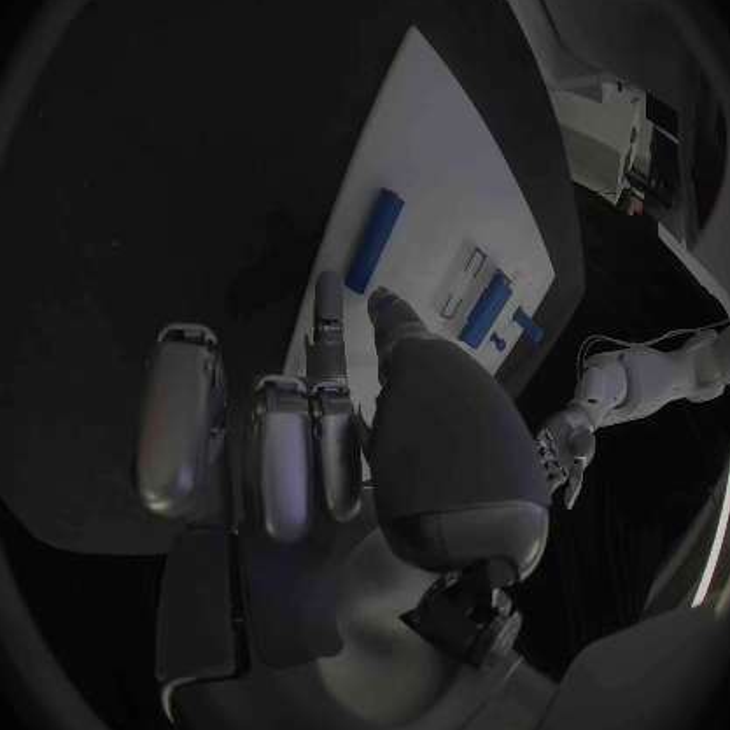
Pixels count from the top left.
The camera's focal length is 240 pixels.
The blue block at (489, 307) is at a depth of 19.5 centimetres.
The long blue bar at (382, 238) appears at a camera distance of 12.2 centimetres.
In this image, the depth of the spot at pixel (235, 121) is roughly 7.1 centimetres.
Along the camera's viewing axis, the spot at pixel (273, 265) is 12.0 centimetres out.
